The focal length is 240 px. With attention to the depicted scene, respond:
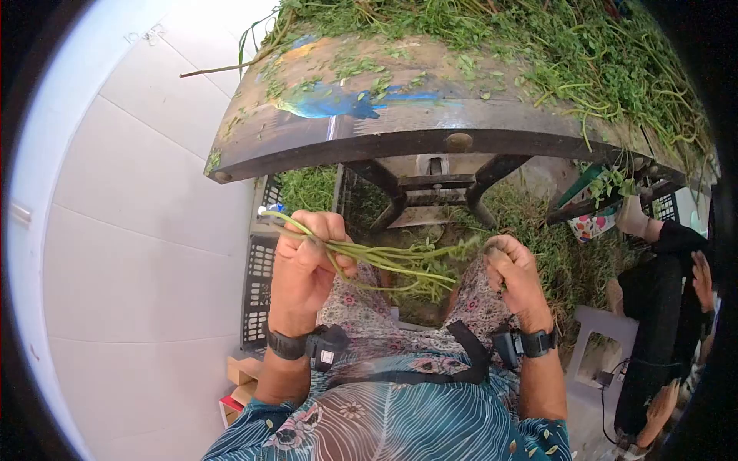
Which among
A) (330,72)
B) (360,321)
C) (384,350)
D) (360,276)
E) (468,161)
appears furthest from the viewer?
(468,161)

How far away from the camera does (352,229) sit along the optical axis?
2.926 feet

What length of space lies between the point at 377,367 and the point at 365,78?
1.289 ft

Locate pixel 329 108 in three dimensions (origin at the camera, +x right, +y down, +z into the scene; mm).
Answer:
(-47, -155, 251)

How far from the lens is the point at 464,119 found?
20.4 cm

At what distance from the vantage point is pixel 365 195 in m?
1.000

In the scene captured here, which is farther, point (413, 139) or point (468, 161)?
point (468, 161)

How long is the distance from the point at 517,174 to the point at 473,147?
848 millimetres

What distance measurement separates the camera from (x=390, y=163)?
1.027 m

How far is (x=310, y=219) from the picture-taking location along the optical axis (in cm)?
19.8

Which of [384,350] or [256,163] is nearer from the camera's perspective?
[256,163]

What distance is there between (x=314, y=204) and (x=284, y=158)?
536mm

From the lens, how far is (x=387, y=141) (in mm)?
237

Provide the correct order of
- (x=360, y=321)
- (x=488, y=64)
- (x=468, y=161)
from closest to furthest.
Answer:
(x=488, y=64) < (x=360, y=321) < (x=468, y=161)

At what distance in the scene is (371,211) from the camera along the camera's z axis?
3.287 feet

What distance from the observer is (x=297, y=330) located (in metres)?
0.242

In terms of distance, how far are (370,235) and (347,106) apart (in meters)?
0.736

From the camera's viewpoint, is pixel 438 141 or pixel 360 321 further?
pixel 360 321

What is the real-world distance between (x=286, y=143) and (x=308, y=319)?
20.7cm

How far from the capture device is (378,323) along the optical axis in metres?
0.441

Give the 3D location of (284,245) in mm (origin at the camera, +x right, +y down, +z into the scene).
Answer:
(-81, 7, 220)

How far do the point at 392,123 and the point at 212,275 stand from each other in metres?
1.088

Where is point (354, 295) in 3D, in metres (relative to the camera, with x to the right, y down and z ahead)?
(-0.026, 0.116, 0.465)
